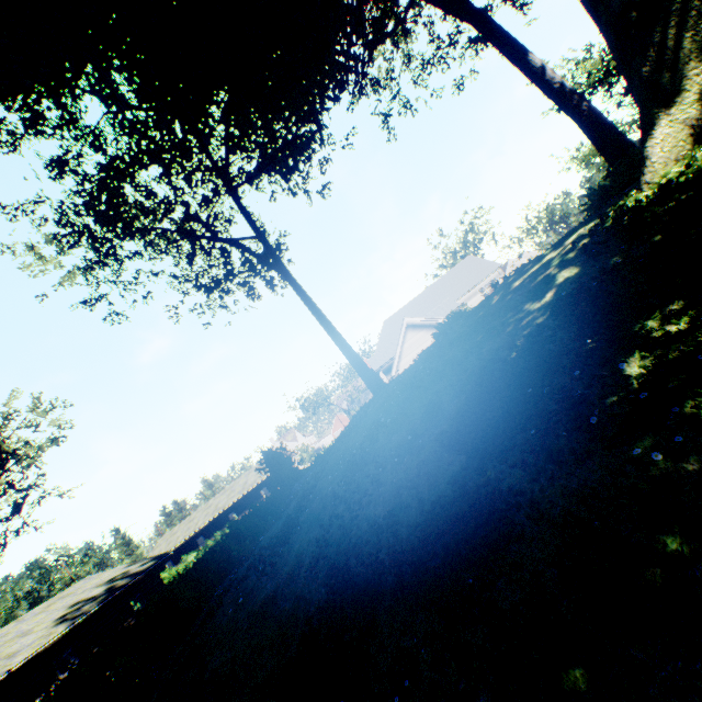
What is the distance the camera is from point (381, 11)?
19688mm

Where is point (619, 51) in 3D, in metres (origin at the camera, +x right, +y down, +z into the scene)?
(5.23, -5.85, 6.84)

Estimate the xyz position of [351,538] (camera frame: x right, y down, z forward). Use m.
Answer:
(0.01, 3.18, 5.96)

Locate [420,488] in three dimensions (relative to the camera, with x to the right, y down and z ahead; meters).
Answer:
(1.07, 2.11, 5.38)

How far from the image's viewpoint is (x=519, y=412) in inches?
187

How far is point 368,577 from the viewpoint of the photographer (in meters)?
4.77

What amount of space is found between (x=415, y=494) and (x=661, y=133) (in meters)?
7.61

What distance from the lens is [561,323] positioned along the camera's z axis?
535 centimetres

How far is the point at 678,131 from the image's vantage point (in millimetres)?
6164

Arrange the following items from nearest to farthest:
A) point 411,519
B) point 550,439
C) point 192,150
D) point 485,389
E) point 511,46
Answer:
point 550,439 < point 411,519 < point 485,389 < point 511,46 < point 192,150

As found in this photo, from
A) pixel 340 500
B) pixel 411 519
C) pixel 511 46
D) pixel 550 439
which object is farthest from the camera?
pixel 511 46

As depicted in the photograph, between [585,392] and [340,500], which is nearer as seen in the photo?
[585,392]

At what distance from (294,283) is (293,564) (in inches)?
538

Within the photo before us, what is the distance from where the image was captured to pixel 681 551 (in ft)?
7.90

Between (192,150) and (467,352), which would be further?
(192,150)

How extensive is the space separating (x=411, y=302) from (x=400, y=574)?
155ft

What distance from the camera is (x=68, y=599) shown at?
70.1ft

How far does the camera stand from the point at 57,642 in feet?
56.7

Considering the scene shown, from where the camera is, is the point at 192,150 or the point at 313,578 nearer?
the point at 313,578

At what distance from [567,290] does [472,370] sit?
2.12 meters

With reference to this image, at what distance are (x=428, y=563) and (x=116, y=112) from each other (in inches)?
718

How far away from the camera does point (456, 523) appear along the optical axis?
163 inches

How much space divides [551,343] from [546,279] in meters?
2.28
